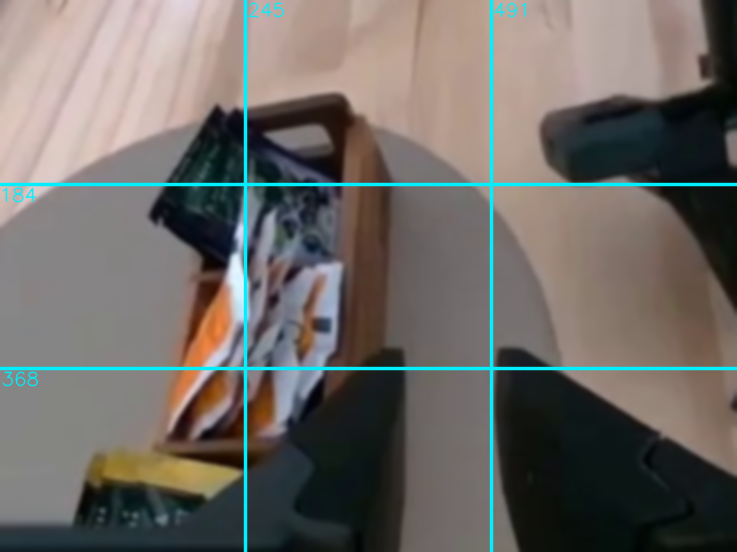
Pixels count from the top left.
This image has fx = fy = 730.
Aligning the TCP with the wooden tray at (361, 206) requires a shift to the left.
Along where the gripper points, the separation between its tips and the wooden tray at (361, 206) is 21.7 cm.
